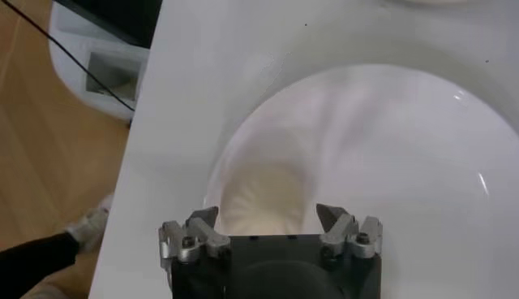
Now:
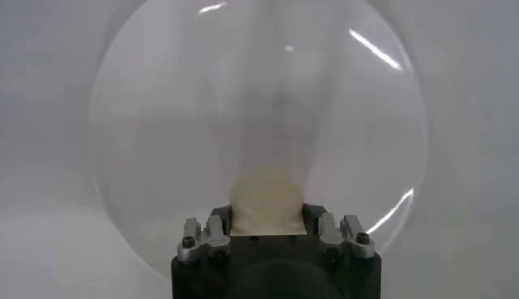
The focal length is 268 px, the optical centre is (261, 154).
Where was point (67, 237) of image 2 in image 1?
[156, 278]
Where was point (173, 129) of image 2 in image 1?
[280, 206]
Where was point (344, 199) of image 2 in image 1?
out of view
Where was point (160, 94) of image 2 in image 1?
[276, 170]
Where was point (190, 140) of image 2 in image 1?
[292, 220]
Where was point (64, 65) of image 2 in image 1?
[195, 120]
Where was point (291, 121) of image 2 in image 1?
[397, 226]
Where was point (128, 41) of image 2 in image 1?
[263, 118]
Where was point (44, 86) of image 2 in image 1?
[173, 135]
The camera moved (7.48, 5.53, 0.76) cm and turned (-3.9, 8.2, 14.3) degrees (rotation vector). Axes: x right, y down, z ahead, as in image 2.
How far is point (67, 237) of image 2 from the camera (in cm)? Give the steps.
Same point in image 1: (156, 278)
Lens distortion: small
Without the rotation = (156, 278) rotated by (3.9, -8.2, -14.3) degrees = (147, 290)
Parallax in x = 147 - 67 = 80 px
Pixels from centre = 147 - 261 = -114 px
Depth = (focal length * move right - pixels from centre * move ahead) / parallax = (268 * 7.48 - (-114) * 0.76) / 80 = (2004.64 - (-86.64)) / 80 = 2091.28 / 80 = 26.1 cm
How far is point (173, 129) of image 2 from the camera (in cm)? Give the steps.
Same point in image 1: (280, 206)
Lens distortion: small
Without the rotation = (280, 206) rotated by (3.9, -8.2, -14.3) degrees = (252, 186)
Parallax in x = 252 - 173 = 79 px
Pixels from centre = 252 - 261 = -9 px
Depth = (focal length * move right - pixels from centre * move ahead) / parallax = (268 * 7.48 - (-9) * 0.76) / 79 = (2004.64 - (-6.84)) / 79 = 2011.48 / 79 = 25.5 cm
